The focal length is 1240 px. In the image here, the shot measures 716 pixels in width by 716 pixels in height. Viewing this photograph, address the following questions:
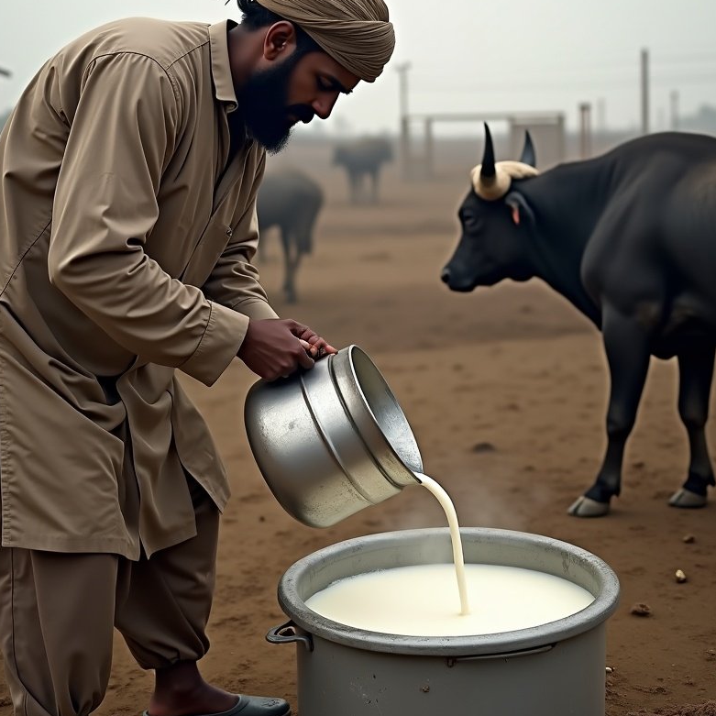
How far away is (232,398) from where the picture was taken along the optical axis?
760 centimetres

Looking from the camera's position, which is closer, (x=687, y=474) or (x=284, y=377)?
(x=284, y=377)

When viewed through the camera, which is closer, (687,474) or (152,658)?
(152,658)

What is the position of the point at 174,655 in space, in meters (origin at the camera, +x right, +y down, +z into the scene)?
(-0.45, 0.72, 3.00)

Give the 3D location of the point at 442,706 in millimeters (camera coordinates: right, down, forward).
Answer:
(161, 664, 2358)

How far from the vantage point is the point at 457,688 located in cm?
234

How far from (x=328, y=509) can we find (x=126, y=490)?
47 cm

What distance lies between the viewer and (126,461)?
2.71m

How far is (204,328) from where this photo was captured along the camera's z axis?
2439 mm

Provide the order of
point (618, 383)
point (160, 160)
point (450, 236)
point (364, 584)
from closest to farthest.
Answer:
point (160, 160)
point (364, 584)
point (618, 383)
point (450, 236)

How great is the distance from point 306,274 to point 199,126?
11.6 meters

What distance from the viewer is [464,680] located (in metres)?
2.34

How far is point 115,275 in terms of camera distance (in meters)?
2.32

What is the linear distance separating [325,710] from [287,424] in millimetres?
589

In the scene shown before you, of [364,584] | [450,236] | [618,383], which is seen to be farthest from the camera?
[450,236]

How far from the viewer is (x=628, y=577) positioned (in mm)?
4152

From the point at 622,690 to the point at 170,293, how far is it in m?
1.67

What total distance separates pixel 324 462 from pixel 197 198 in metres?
0.62

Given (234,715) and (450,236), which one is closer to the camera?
(234,715)

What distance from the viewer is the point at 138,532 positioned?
2719 millimetres

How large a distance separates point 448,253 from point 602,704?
13.4m

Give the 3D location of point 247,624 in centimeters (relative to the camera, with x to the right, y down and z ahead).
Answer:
(-34, 83, 383)

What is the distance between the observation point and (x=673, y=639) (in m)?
3.61
